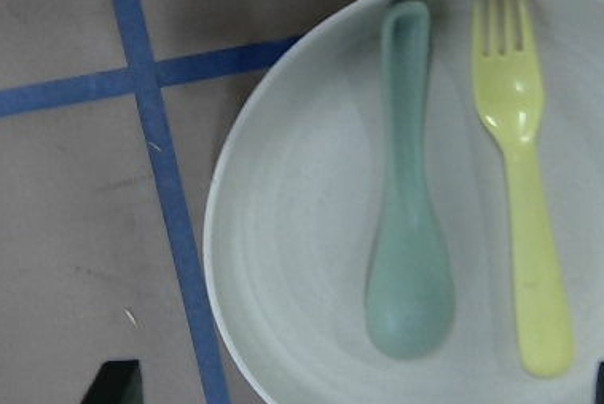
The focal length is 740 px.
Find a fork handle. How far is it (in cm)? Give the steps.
Pixel: (539, 294)
Edges: (513, 262), (557, 258)
Span in pixels = √((557 - 513)² + (262 - 258)²) = 44 px
True span ≈ 1.5 cm
Depth = focal length · true span / span in pixels = 740 · 1.5 / 44 = 25.2 cm
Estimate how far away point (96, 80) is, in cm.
25.0
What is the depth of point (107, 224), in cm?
26.4
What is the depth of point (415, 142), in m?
0.247
